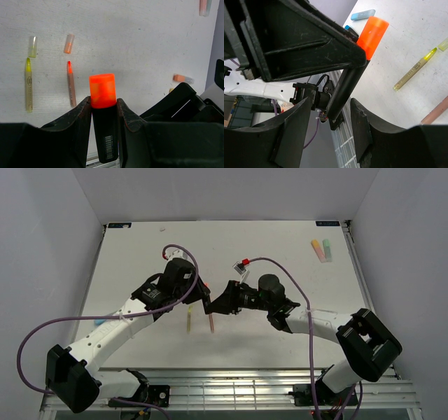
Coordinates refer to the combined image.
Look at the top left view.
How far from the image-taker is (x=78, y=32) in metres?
0.298

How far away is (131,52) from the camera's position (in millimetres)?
378

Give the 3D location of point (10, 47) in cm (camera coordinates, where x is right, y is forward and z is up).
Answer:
(-17.7, 24.3, 6.7)

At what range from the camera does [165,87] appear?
1.549 ft

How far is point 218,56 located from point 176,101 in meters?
0.615

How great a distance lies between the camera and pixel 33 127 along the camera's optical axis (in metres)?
0.034

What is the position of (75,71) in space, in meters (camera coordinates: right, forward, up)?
(-0.077, 0.308, 0.032)

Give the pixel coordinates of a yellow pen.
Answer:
(28, 85)

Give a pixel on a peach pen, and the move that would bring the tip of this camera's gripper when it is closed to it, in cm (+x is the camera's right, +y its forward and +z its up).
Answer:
(71,84), offset (-7.7, 15.1, 1.8)

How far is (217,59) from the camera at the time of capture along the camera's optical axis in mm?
614

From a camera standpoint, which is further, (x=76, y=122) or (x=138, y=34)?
(x=138, y=34)

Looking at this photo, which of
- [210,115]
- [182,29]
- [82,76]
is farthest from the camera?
[182,29]

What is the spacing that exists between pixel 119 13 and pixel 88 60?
0.145m

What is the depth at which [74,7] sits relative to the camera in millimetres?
285

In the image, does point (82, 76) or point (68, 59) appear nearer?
point (68, 59)

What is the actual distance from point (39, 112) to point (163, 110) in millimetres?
242

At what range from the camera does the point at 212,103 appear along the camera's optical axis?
0.158 metres

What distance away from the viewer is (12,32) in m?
0.241

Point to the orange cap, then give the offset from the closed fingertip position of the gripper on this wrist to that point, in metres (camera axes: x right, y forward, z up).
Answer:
(102, 90), offset (-0.001, -0.015, 0.012)

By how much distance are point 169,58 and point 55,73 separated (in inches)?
14.45
